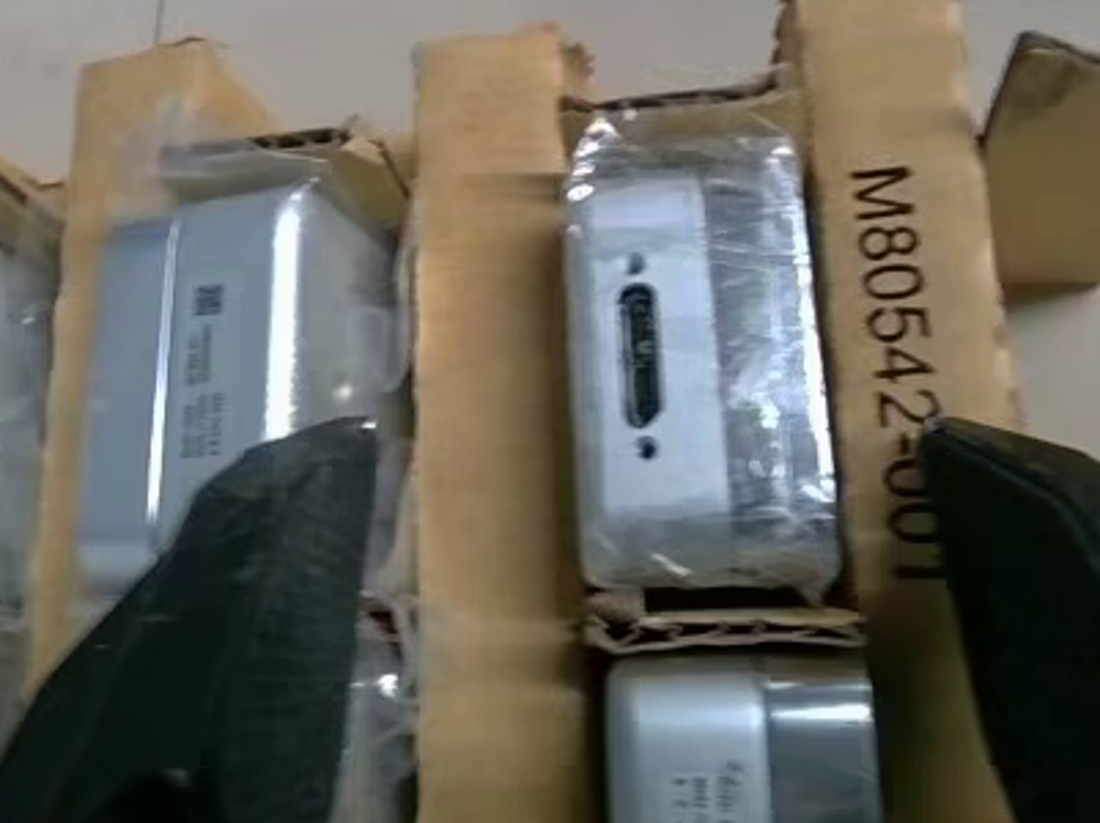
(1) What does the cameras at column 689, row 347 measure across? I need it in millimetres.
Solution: About 23 mm.
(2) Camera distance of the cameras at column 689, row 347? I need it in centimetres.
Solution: Somewhere near 9.9 cm.
